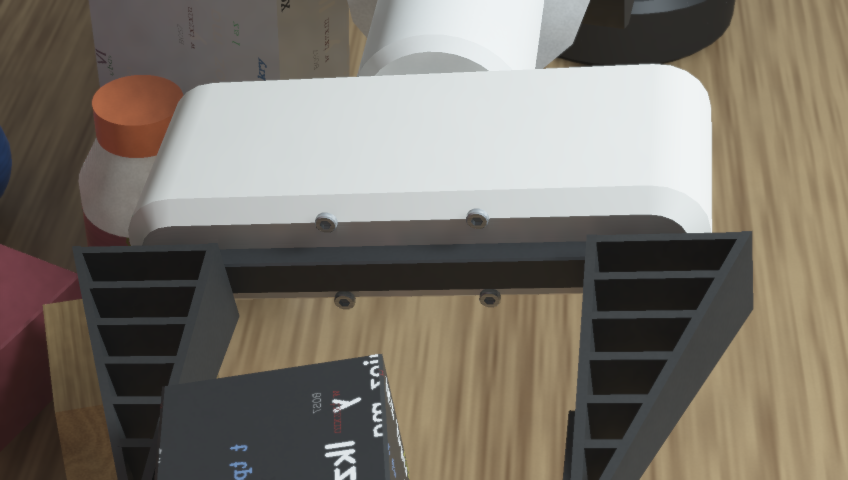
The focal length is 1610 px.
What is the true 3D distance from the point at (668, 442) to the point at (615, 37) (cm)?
23.3 centimeters

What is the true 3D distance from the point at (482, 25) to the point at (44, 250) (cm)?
28.9 centimeters

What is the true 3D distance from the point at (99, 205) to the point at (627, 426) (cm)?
27.2 centimeters

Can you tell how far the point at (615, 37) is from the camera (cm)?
72.2 centimeters

